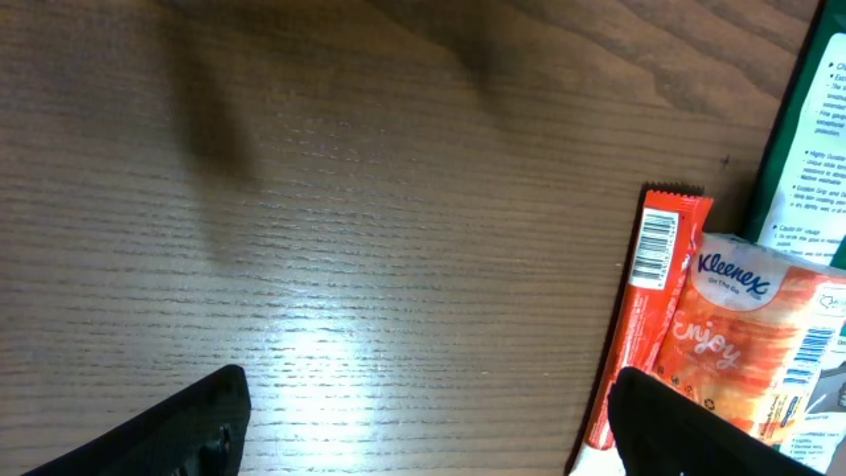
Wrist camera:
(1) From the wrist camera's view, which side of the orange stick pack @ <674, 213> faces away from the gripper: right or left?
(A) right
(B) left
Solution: A
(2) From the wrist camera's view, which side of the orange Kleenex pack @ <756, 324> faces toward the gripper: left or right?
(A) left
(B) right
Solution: A
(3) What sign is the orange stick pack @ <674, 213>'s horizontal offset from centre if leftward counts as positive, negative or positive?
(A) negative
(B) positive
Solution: A
